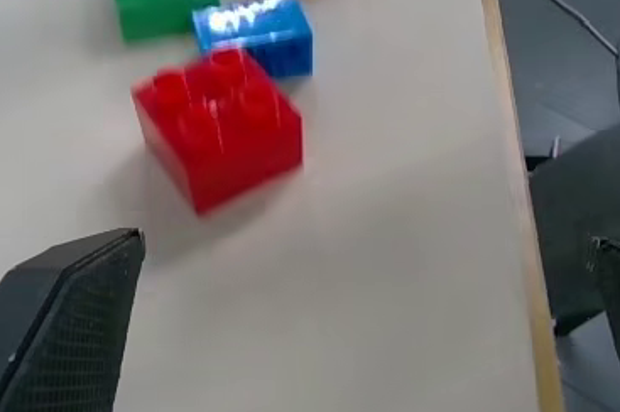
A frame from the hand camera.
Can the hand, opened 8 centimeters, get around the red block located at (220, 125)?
yes
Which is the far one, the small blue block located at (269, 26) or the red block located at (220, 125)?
the small blue block
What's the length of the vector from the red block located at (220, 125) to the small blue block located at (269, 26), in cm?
about 5 centimeters
